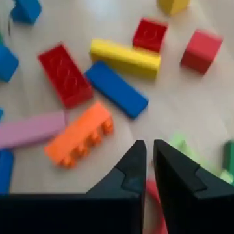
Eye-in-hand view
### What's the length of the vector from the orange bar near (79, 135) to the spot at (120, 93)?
roughly 6.2 cm

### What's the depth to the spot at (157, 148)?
It's 9.3 cm away.

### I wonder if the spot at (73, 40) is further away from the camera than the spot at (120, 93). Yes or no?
yes

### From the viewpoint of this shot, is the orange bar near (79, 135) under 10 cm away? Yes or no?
no

